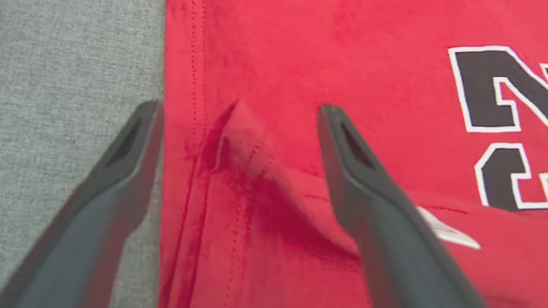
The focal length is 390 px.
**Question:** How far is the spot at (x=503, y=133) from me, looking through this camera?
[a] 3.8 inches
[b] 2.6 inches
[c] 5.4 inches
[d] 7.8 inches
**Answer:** [d]

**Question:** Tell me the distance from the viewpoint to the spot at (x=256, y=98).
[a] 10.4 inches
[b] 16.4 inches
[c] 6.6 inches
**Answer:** [c]

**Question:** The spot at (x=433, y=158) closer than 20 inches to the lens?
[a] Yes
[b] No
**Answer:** [a]

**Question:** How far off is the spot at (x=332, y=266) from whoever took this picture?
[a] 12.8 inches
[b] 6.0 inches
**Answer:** [b]

